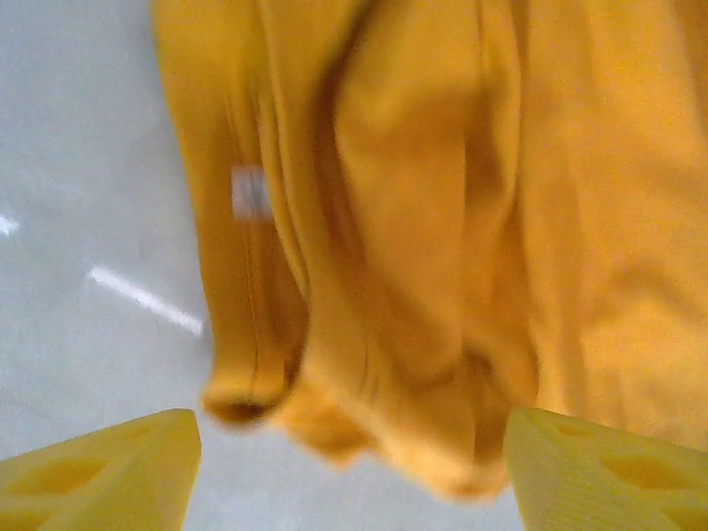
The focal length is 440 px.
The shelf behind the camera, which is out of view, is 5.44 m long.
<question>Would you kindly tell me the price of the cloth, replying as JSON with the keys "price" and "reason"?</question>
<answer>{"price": null, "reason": "I'm sorry, but the price can't be told from this photo."}</answer>
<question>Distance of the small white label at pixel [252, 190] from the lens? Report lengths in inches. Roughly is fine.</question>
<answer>6</answer>
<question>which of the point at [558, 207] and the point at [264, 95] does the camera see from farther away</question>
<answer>point at [558, 207]</answer>
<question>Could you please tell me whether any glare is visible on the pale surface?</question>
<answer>Yes, there is.</answer>
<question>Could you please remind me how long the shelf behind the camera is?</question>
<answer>It is 5.44 m.</answer>
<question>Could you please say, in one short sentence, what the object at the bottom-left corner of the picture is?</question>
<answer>It is a gripper finger.</answer>
